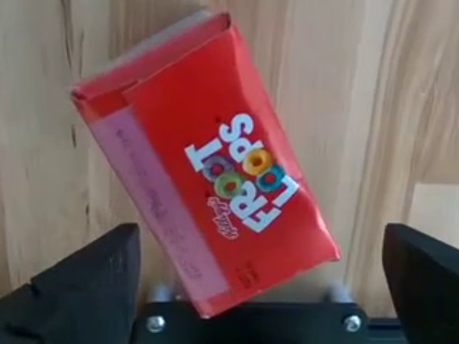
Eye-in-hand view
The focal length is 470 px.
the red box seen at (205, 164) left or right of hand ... left
